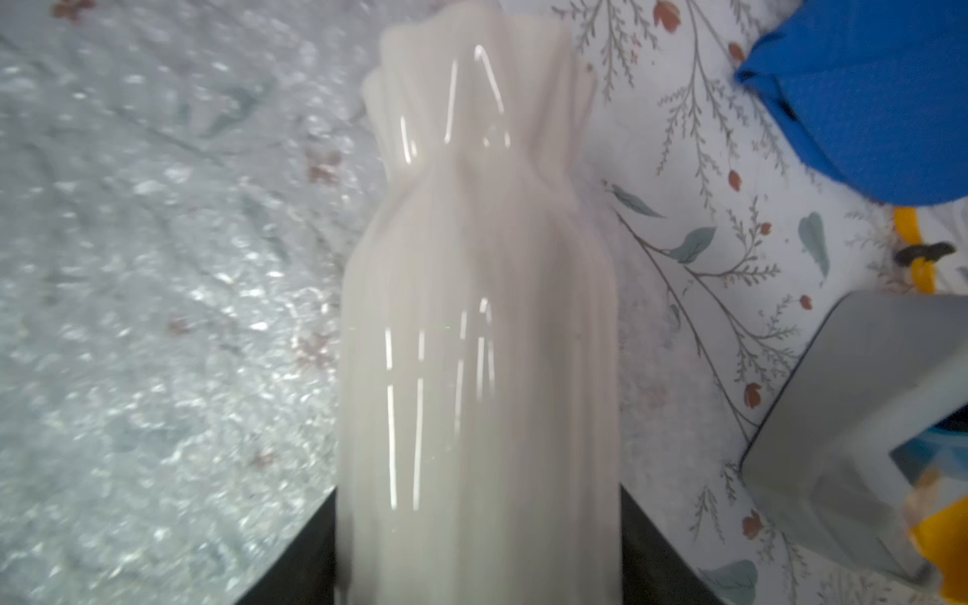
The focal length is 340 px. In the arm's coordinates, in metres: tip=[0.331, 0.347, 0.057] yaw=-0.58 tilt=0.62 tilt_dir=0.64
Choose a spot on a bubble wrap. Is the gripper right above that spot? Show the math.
Bubble wrap: pixel (157, 325)
Going straight down, the gripper lands at: (459, 448)
Gap right in the picture: about -0.102 m
Gap up in the picture: about 0.042 m
Picture right, in the arm's axes = (cos(yaw), sin(yaw)) = (cos(-0.58), sin(-0.58)) = (0.836, -0.548)
Picture up, in the arm's axes = (-sin(yaw), cos(yaw)) = (0.548, 0.836)
Move = gap right * picture right + gap up * picture up = -0.102 * (0.836, -0.548) + 0.042 * (0.548, 0.836) = (-0.062, 0.091) m
New position = tip + move = (0.331, 0.347) + (-0.062, 0.091) = (0.269, 0.438) m
Distance to move = sqrt((-0.062)^2 + 0.091^2) = 0.110 m
Lined up (within 0.02 m)? 0.110 >= 0.02, so no
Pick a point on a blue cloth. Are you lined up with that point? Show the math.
Blue cloth: pixel (863, 94)
Going straight down, the gripper lands at: (459, 448)
Gap right in the picture: about 0.182 m
Gap up in the picture: about 0.144 m
Picture right, in the arm's axes = (cos(yaw), sin(yaw)) = (cos(-0.58), sin(-0.58)) = (0.836, -0.548)
Picture up, in the arm's axes = (-sin(yaw), cos(yaw)) = (0.548, 0.836)
Move = gap right * picture right + gap up * picture up = 0.182 * (0.836, -0.548) + 0.144 * (0.548, 0.836) = (0.231, 0.021) m
New position = tip + move = (0.331, 0.347) + (0.231, 0.021) = (0.562, 0.368) m
Distance to move = sqrt(0.231^2 + 0.021^2) = 0.232 m
Lined up (within 0.02 m)? 0.232 >= 0.02, so no
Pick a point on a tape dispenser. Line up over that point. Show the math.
Tape dispenser: pixel (863, 419)
Going straight down, the gripper lands at: (459, 448)
Gap right in the picture: about 0.159 m
Gap up in the picture: about 0.010 m
Picture right, in the arm's axes = (cos(yaw), sin(yaw)) = (cos(-0.58), sin(-0.58)) = (0.836, -0.548)
Picture up, in the arm's axes = (-sin(yaw), cos(yaw)) = (0.548, 0.836)
Move = gap right * picture right + gap up * picture up = 0.159 * (0.836, -0.548) + 0.010 * (0.548, 0.836) = (0.138, -0.079) m
New position = tip + move = (0.331, 0.347) + (0.138, -0.079) = (0.469, 0.268) m
Distance to move = sqrt(0.138^2 + (-0.079)^2) = 0.159 m
Lined up before moving (within 0.02 m)? 0.159 >= 0.02, so no
